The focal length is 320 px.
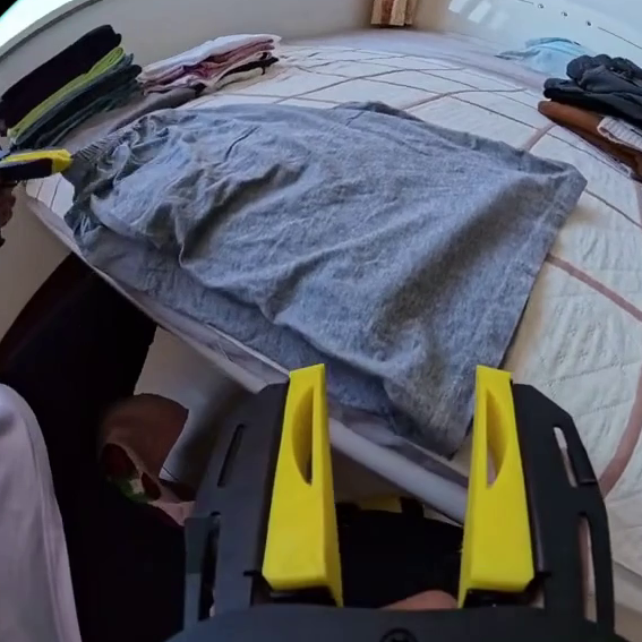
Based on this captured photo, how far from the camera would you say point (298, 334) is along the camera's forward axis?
22.5 centimetres

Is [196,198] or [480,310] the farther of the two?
[196,198]

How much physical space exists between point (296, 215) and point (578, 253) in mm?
242

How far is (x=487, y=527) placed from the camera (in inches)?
2.01

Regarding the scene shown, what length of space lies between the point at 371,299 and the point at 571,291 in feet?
0.512

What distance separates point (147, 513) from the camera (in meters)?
0.289

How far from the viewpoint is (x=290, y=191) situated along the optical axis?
27.8cm

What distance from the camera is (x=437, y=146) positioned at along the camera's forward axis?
0.982ft

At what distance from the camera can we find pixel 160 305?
0.349 m

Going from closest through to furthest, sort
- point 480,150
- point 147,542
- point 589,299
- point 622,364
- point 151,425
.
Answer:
point 622,364, point 589,299, point 147,542, point 480,150, point 151,425

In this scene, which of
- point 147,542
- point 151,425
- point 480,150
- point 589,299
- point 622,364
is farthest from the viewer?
point 151,425

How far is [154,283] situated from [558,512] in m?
0.360

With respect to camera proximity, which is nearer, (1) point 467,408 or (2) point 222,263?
(1) point 467,408

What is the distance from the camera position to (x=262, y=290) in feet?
0.779

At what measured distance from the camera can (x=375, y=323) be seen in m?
0.195

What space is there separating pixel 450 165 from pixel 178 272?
0.885 feet

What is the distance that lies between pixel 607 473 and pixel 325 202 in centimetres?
29.1

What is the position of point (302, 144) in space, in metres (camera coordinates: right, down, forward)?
(-0.027, -0.184, 0.320)

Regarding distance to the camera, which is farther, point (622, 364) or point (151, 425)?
point (151, 425)

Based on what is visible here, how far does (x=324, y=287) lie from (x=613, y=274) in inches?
9.85

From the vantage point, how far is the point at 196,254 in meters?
0.278

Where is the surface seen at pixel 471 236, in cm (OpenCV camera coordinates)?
(10.6, -6.8, 22.0)

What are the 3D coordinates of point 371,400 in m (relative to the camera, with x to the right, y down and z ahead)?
(0.032, 0.051, 0.200)
